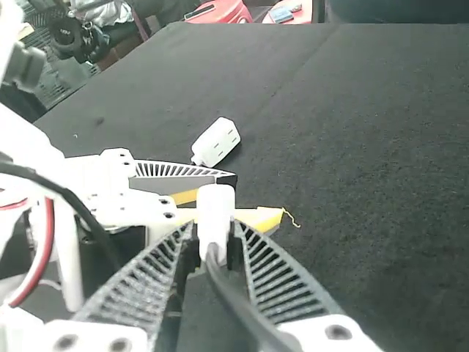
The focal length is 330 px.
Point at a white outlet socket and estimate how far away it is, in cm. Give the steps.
Location: (218, 141)
Opposite edges: (202, 132), (226, 156)
Size in the image = √((226 − 202)² + (156 − 132)²) = 34 px
True size ≈ 3.3 cm
Depth = focal length × true size ÷ size in the image = 330 × 3.3 ÷ 34 = 32.0 cm
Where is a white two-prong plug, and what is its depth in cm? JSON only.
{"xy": [216, 203], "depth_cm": 12.3}
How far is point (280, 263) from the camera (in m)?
0.10
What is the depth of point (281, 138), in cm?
32.6
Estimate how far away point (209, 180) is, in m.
0.20
